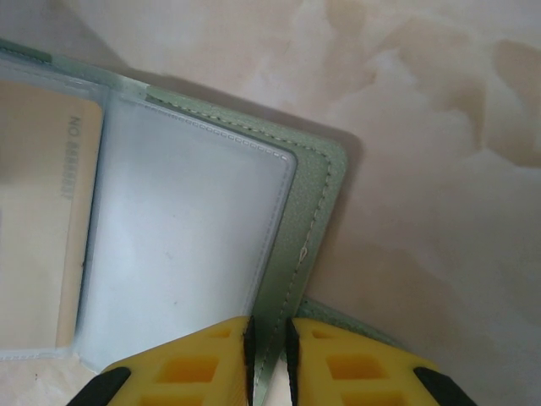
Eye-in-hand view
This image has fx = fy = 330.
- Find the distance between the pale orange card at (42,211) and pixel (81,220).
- 0.011 meters.
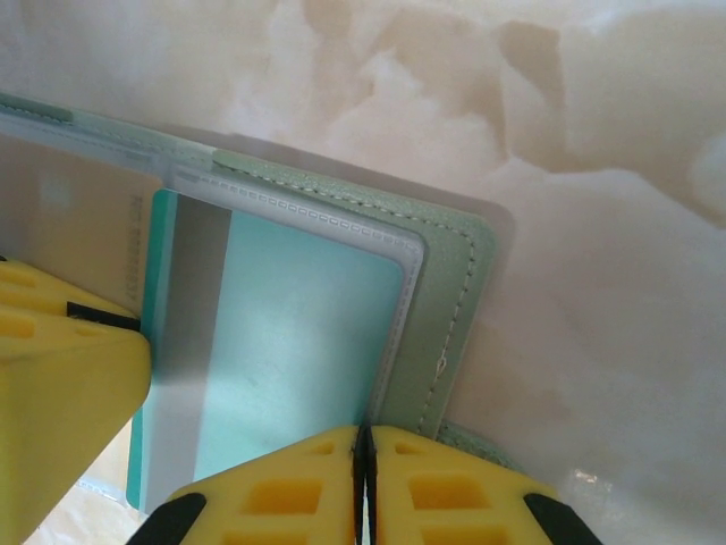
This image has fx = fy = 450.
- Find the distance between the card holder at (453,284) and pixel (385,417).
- 0.032 meters.
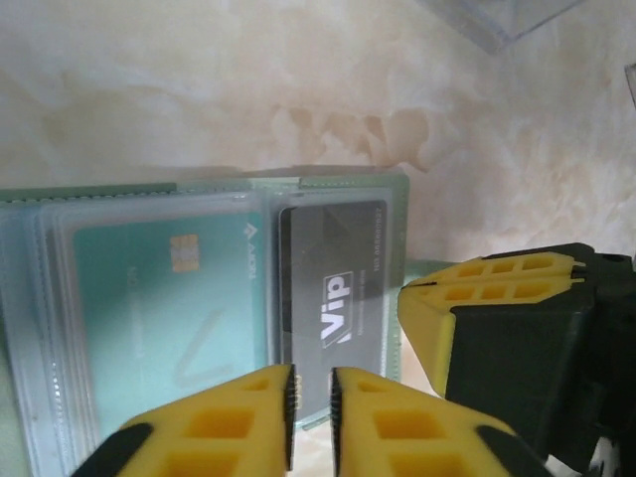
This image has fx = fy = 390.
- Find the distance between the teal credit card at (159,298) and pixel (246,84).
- 0.074 meters.
